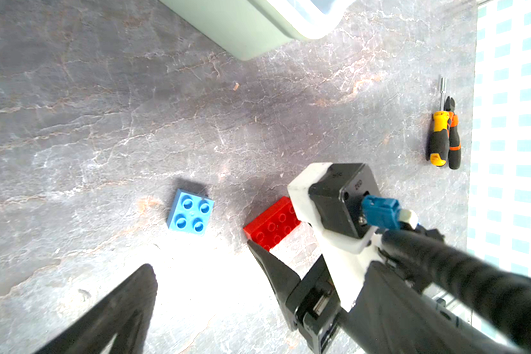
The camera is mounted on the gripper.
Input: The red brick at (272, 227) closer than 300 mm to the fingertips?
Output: Yes.
